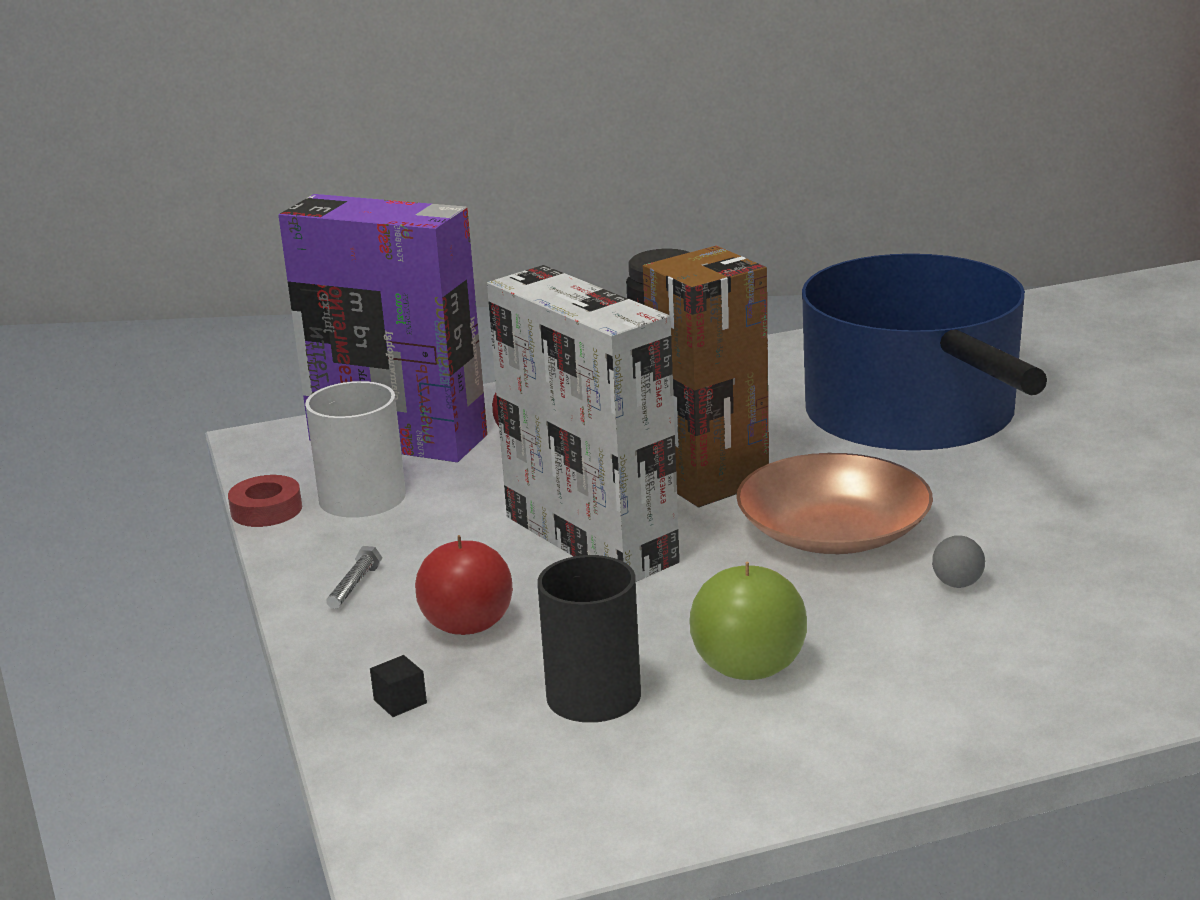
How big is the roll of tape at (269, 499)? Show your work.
Real size ≈ 6.0 cm
Edges: (229, 506), (300, 494)
Size in pixels = √((300 - 229)² + (506 - 494)²) = 72 px
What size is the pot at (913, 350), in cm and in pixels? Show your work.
Real size ≈ 19.0 cm
Edges: (804, 354), (1019, 348)
Size in pixels = √((1019 - 804)² + (354 - 348)²) = 215 px
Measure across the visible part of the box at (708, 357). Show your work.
Real size ≈ 21.3 cm
Edges: (703, 249), (716, 500)
Size in pixels = √((716 - 703)² + (500 - 249)²) = 251 px
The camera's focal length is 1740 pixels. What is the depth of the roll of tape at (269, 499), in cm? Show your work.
Distance from the camera = focal length · real size / size in pixels = 1740 · 6.0 / 72 = 145.0 cm
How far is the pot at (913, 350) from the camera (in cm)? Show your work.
Distance from the camera = focal length · real size / size in pixels = 1740 · 19.0 / 215 = 153.8 cm
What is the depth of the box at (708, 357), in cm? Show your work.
Distance from the camera = focal length · real size / size in pixels = 1740 · 21.3 / 251 = 147.7 cm
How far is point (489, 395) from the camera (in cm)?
171.0
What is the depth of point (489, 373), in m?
3.655
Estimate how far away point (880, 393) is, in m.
1.536
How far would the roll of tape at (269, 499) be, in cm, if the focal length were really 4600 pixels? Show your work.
Distance from the camera = focal length · real size / size in pixels = 4600 · 6.0 / 72 = 383.3 cm
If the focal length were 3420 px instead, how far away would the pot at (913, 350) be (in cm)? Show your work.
Distance from the camera = focal length · real size / size in pixels = 3420 · 19.0 / 215 = 302.2 cm
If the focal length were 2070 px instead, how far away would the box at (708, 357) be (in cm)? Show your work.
Distance from the camera = focal length · real size / size in pixels = 2070 · 21.3 / 251 = 175.7 cm
